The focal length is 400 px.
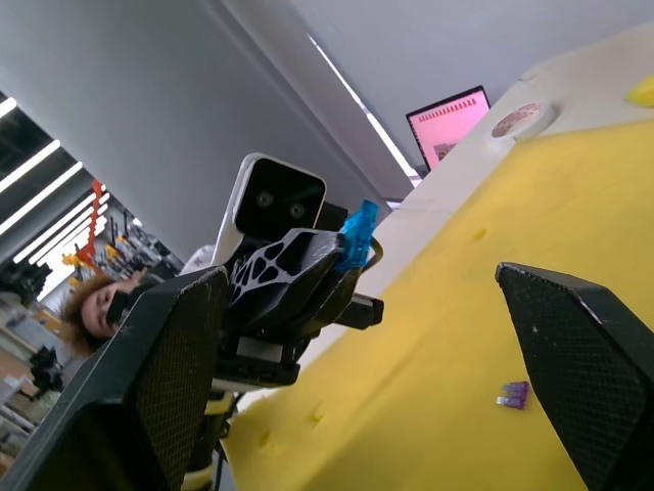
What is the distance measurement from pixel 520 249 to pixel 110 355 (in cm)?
38.6

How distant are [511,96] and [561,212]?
0.503m

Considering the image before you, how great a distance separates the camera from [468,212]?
0.520 m

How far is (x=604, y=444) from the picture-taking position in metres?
0.065

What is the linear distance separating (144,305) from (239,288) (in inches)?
4.11

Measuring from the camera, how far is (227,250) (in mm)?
210

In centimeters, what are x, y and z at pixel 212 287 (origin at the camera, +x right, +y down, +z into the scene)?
(-2.6, 1.0, 9.0)

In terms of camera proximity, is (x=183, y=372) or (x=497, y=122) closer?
(x=183, y=372)

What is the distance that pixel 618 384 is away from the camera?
0.062 m

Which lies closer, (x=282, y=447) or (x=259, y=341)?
(x=259, y=341)

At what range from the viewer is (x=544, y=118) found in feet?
2.003

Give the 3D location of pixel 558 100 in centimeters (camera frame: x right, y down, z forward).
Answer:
(36.8, -22.8, 63.7)

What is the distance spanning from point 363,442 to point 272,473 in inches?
4.18

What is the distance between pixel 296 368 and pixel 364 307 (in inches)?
1.95

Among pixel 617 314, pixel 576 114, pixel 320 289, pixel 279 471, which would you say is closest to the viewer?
pixel 617 314

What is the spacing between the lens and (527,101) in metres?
0.720

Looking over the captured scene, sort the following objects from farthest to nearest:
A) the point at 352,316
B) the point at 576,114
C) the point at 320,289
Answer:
the point at 576,114, the point at 352,316, the point at 320,289

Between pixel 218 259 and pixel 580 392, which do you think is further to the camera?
pixel 218 259

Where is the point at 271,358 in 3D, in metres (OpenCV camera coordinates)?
(-0.024, 0.049, 0.171)

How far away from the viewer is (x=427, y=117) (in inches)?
49.25

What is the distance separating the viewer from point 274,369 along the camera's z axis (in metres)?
0.170

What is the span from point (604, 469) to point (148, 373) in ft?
0.243

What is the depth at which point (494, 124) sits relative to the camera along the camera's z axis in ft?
2.421
